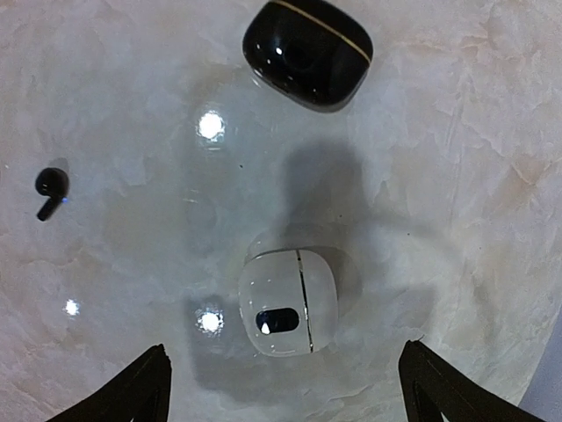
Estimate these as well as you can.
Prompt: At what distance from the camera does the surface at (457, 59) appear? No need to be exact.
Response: The depth is 133mm.

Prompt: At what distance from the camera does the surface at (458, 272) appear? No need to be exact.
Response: The depth is 155mm.

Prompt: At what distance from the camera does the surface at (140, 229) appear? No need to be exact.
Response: The depth is 139mm.

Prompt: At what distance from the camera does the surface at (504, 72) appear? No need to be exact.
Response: The depth is 136mm.

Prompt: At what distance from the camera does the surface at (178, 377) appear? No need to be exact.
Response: The depth is 156mm.

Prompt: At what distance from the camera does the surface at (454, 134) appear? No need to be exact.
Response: The depth is 140mm.

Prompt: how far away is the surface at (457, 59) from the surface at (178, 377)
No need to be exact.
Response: About 247mm apart.

